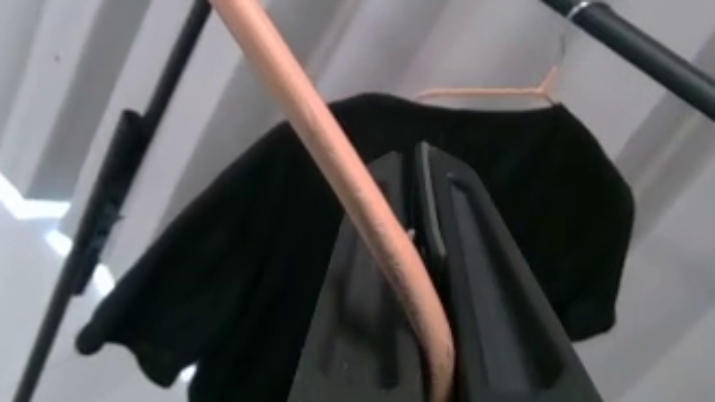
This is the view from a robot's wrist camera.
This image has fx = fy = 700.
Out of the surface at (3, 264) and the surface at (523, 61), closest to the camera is the surface at (523, 61).
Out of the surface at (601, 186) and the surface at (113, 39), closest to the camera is the surface at (601, 186).
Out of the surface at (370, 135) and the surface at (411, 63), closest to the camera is the surface at (370, 135).
